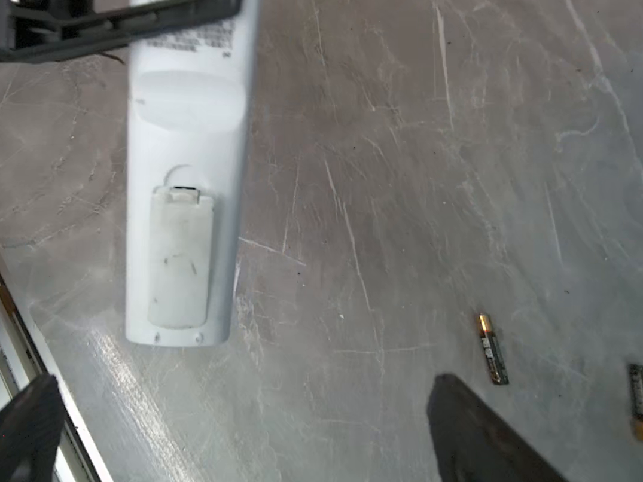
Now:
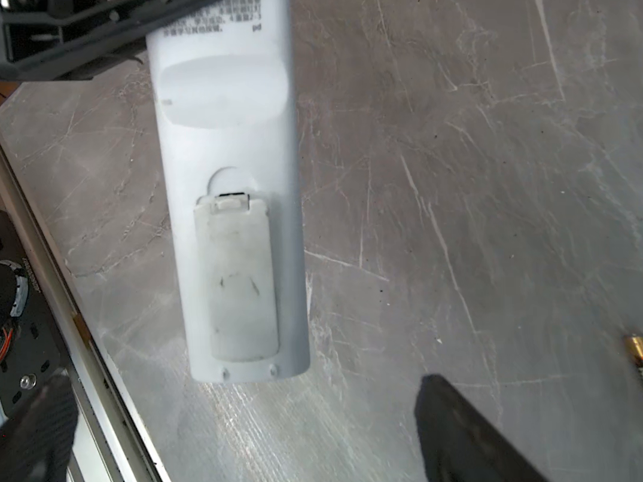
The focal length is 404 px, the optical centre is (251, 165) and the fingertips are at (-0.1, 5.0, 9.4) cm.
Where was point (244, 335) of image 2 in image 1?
[178, 306]
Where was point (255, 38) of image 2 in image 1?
[224, 63]
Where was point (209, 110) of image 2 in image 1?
[175, 115]
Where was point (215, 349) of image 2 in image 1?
[151, 315]
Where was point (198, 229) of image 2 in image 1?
[152, 214]
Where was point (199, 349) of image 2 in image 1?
[137, 314]
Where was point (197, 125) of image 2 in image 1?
[164, 126]
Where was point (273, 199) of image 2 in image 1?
[219, 198]
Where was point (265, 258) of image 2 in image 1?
[205, 244]
